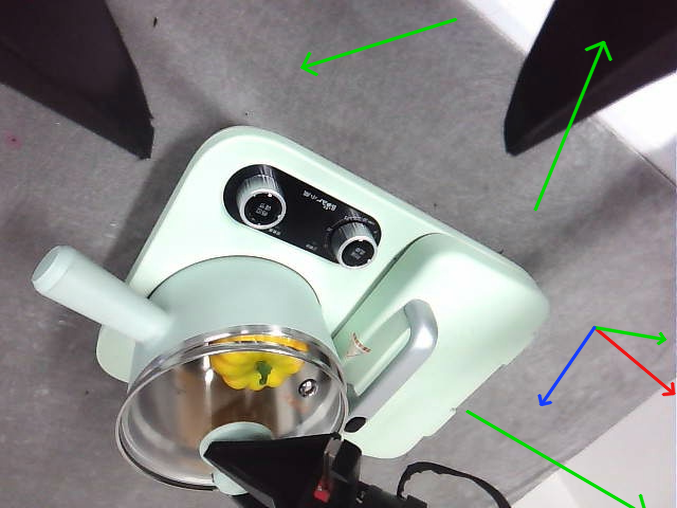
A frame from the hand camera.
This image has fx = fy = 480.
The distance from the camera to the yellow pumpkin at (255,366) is 37.4 cm.
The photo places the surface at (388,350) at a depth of 40.4 cm.
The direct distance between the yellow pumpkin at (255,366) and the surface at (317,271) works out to 9.1 cm.
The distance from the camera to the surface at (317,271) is 39.8 cm.
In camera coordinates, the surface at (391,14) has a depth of 34.6 cm.
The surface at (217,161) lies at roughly 32.1 cm from the camera.
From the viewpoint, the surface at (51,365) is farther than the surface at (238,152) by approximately 13.8 cm.
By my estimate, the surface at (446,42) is 36.8 cm from the camera.
